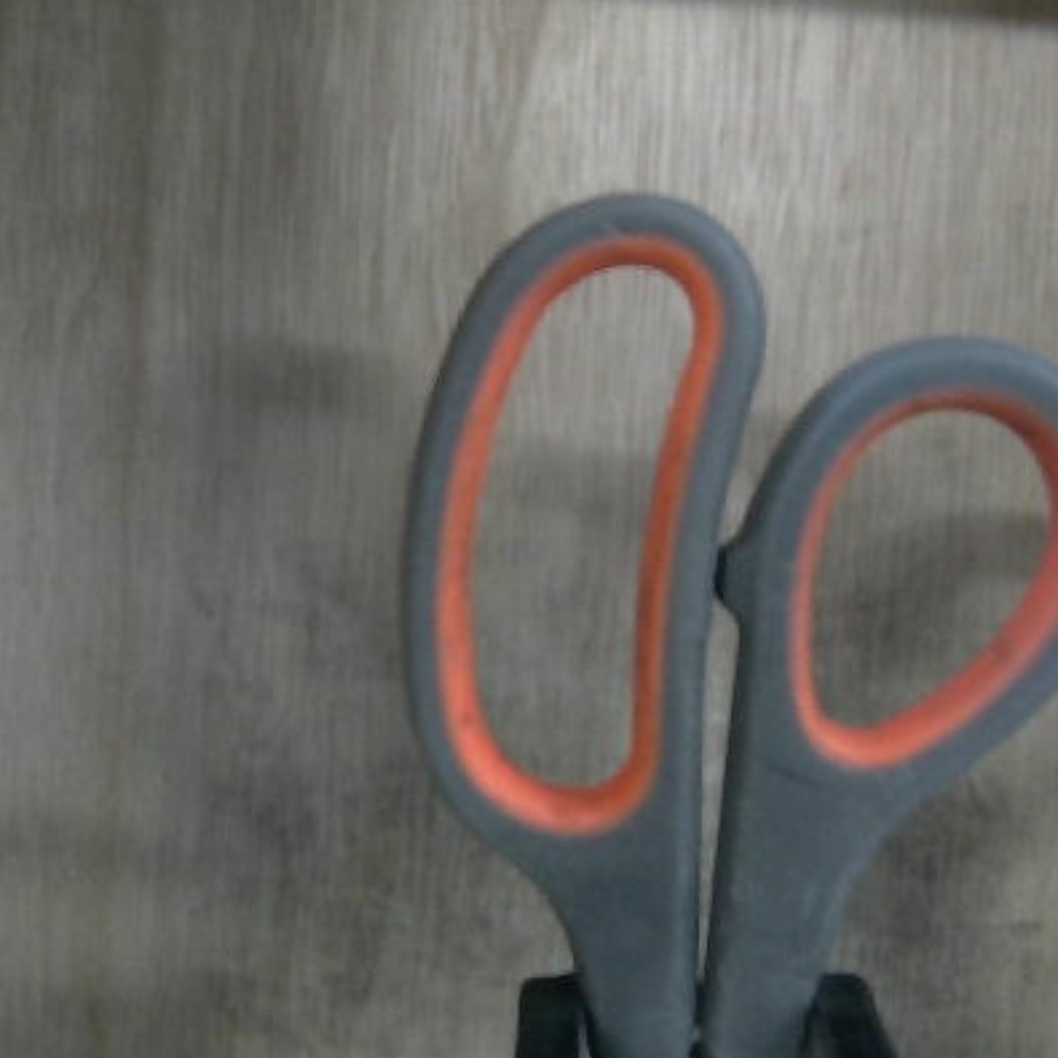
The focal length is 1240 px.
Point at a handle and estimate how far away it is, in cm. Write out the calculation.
Position in the image: (609, 847)
Opposite edges: (406, 634), (702, 664)
Size in the image = sqrt((702 - 406)**2 + (664 - 634)**2) = 298 px
Real size ~ 3.5 cm
Distance = focal length * real size / size in the image = 1240 * 3.5 / 298 = 14.6 cm
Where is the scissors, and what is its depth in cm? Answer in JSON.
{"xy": [697, 1048], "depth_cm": 15.0}
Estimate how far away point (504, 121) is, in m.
0.173
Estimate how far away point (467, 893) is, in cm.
19.2
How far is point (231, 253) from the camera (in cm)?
17.6
